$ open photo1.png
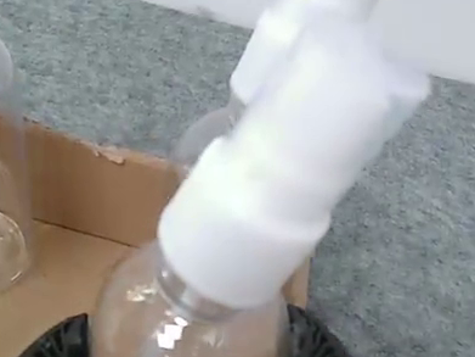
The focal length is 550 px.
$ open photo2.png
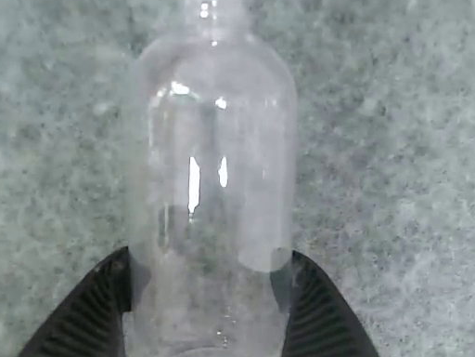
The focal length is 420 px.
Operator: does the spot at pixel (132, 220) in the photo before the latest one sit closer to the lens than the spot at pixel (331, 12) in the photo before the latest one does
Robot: Nope
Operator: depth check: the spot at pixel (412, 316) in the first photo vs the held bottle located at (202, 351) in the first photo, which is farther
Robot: the spot at pixel (412, 316) in the first photo
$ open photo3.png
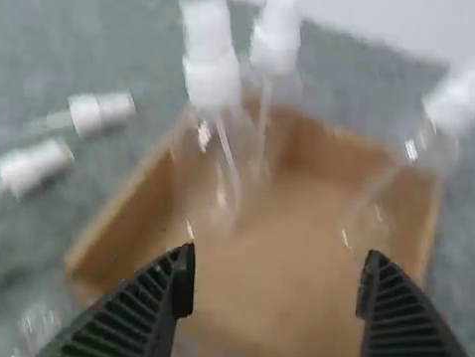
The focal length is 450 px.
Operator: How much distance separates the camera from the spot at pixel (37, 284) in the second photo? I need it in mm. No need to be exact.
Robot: The spot at pixel (37, 284) in the second photo sits about 130 mm away.
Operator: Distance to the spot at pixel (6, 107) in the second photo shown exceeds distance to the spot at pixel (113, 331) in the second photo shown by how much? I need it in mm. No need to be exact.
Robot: Estimated 25 mm.
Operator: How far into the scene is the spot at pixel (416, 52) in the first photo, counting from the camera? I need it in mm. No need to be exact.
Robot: About 361 mm.
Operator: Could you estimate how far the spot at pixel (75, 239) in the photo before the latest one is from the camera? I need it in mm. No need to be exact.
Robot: Looks like 131 mm.
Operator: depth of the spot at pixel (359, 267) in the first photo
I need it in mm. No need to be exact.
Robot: The camera is 250 mm from the spot at pixel (359, 267) in the first photo.
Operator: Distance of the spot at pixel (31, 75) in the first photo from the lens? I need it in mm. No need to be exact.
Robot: 291 mm, roughly.
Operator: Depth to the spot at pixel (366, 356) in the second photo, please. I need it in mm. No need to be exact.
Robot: 89 mm, roughly.
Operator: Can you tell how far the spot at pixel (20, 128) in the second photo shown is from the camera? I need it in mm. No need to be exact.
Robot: I'd say 122 mm.
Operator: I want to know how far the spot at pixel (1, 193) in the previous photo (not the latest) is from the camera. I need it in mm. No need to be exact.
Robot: Approximately 124 mm.
